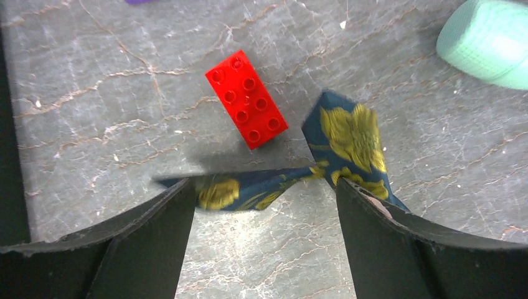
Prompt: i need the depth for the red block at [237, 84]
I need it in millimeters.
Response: The depth is 187 millimeters.

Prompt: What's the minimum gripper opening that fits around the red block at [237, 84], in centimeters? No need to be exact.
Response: About 3 centimeters across.

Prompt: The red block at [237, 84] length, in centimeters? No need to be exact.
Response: That's around 6 centimeters.

